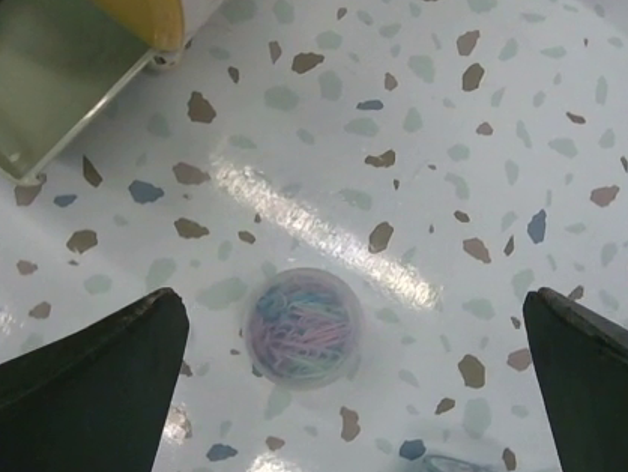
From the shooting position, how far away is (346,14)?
35.8 cm

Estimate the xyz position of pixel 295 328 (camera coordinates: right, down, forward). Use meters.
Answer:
(-0.009, 0.046, 0.301)

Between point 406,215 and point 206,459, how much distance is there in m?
0.178

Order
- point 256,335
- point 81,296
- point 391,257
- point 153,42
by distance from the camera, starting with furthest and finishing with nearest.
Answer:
point 391,257, point 81,296, point 256,335, point 153,42

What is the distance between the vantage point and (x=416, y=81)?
0.361 m

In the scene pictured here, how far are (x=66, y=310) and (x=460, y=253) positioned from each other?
0.738ft

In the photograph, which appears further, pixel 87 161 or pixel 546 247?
pixel 546 247

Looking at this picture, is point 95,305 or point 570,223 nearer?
point 95,305

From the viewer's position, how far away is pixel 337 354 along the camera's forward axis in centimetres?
31.0

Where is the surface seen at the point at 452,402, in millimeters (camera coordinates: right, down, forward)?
(83, 99, 349)

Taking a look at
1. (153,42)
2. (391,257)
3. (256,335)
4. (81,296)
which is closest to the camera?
(153,42)

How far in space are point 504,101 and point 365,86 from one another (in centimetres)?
9.0

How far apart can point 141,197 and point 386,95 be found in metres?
0.155

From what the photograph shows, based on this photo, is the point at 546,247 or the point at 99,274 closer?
the point at 99,274

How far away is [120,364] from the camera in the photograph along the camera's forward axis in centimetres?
11.2

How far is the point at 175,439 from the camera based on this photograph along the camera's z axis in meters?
0.328

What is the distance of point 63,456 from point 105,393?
0.051ft

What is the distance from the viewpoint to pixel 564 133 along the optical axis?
37.1 centimetres

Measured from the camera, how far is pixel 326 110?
35.2cm

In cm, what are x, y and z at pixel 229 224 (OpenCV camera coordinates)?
(-4.8, -0.7, 34.0)

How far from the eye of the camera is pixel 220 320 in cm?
33.6

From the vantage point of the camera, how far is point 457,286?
35.5 centimetres

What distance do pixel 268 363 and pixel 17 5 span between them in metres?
0.224
